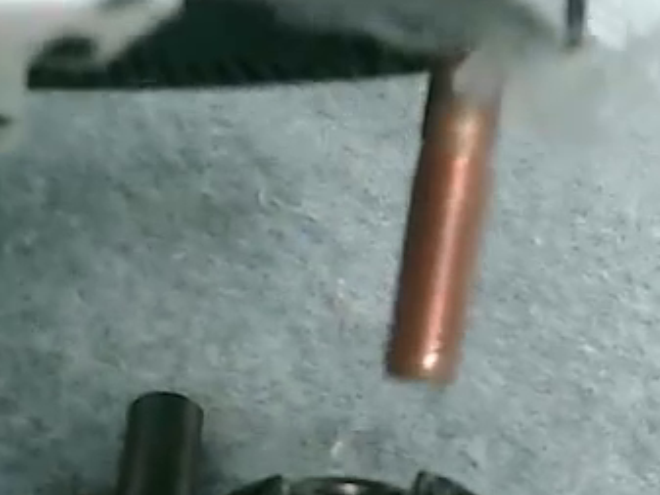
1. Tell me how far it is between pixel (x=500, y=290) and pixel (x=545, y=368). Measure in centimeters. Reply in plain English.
Around 3.6 centimetres.
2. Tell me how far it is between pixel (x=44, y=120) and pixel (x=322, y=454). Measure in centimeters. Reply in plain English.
Around 14.3 centimetres.
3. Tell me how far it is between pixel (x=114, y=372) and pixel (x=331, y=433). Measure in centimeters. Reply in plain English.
Around 5.8 centimetres.
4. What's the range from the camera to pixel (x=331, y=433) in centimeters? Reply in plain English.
23.4 centimetres.
